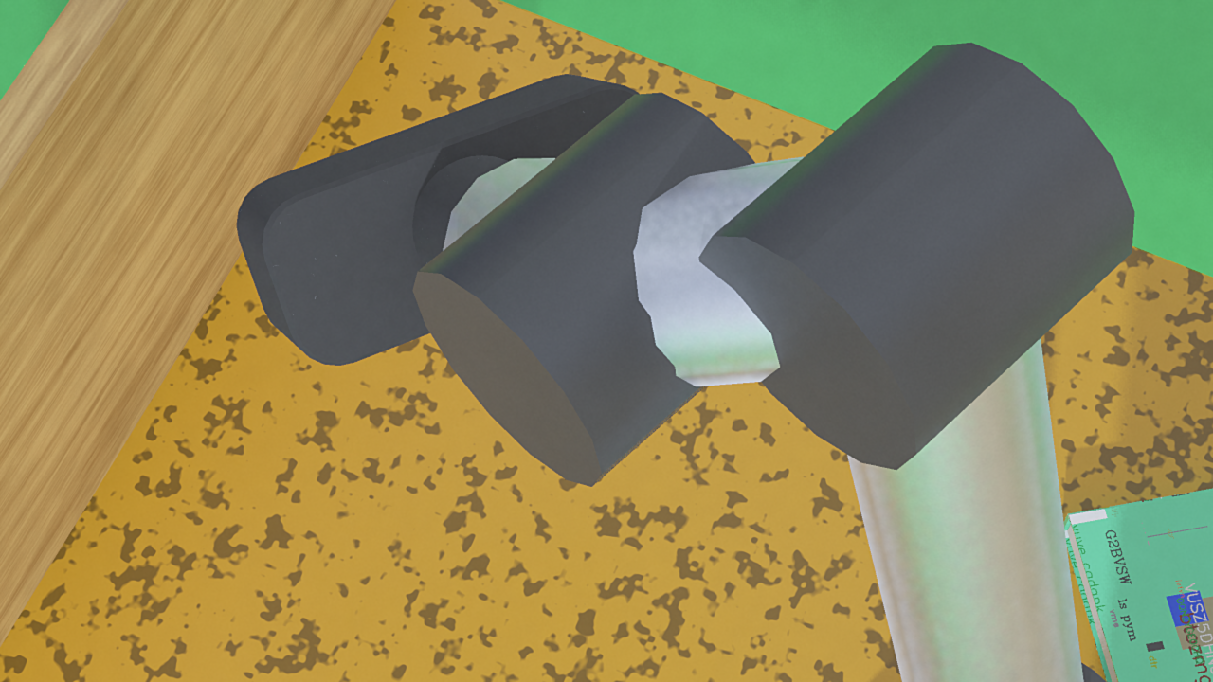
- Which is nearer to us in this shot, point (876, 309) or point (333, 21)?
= point (876, 309)
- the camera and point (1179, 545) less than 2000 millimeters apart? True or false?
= true
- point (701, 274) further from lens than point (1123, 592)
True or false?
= false
